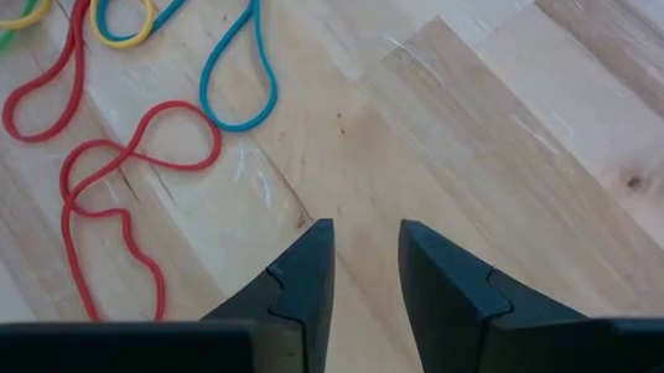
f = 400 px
Depth reading at the point at <224, 11>? Report lengths in inches. Leave out the unit. 6.7
what is distance of the point at <219, 317> to the camera
Report lengths in inches. Leave out the unit. 2.4
What is the distance between the camera and the point at <188, 299>? Report lengths in inches. Leave out the unit. 6.2
Which is nearer in depth, the point at <162, 3> or the point at <517, 253>? point at <517, 253>
